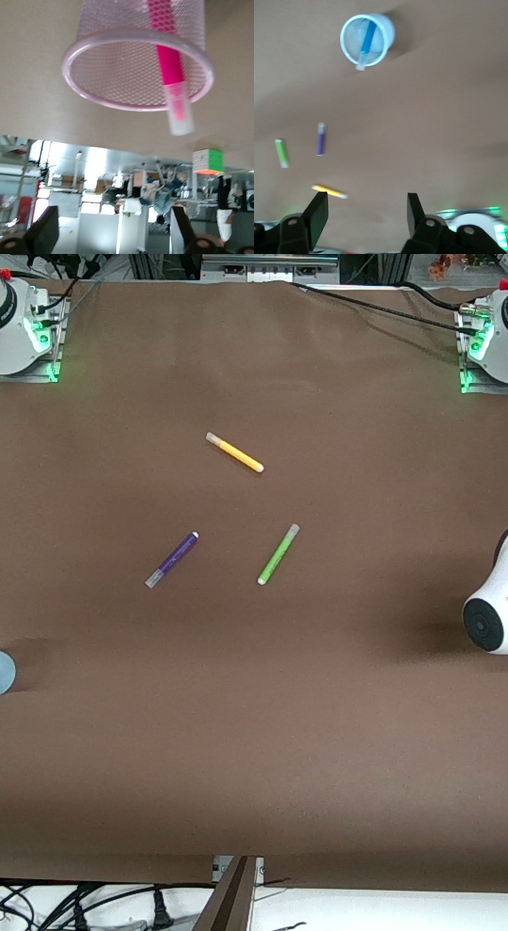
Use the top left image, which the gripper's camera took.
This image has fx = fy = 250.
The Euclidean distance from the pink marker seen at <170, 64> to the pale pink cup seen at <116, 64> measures 4.3 centimeters.
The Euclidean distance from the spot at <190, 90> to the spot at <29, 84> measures 27.2 centimeters.
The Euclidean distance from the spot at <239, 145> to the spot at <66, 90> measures 46.7 centimeters.
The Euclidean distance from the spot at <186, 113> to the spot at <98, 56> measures 7.3 centimeters.
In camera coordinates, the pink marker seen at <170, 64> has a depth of 16.2 centimeters.
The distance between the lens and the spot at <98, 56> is 16.9 centimeters.
